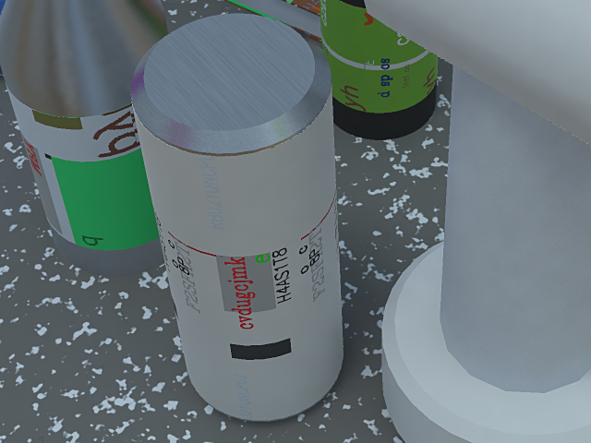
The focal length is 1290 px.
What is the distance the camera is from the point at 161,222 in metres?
0.363

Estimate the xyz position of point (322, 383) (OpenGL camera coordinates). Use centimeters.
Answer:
(0.9, -5.2, -41.7)

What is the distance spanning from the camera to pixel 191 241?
0.355 meters

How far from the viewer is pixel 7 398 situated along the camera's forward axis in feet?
1.425

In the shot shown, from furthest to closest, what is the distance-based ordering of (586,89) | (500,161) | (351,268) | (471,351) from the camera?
(351,268) > (471,351) > (500,161) > (586,89)

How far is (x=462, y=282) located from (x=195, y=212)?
3.11 inches

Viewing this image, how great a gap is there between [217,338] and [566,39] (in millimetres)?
163

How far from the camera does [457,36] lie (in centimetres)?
28.6

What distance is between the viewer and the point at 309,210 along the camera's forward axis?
352mm

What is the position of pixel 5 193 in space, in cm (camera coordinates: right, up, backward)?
(-11.2, 1.1, -49.6)

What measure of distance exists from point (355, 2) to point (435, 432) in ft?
0.514

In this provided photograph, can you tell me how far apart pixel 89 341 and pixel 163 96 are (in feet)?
0.469

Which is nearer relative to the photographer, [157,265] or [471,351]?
[471,351]

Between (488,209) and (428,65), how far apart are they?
16.4 centimetres

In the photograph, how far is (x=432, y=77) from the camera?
0.494 metres

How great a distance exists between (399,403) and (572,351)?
58 mm

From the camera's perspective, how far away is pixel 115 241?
17.75 inches

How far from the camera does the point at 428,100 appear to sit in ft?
1.639

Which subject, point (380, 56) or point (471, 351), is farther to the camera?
point (380, 56)

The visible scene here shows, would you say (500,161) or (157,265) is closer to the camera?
(500,161)

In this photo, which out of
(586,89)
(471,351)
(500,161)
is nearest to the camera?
(586,89)

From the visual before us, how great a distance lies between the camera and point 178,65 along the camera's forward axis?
0.339 metres

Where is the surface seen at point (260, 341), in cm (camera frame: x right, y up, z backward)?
(-1.0, -3.6, -38.4)
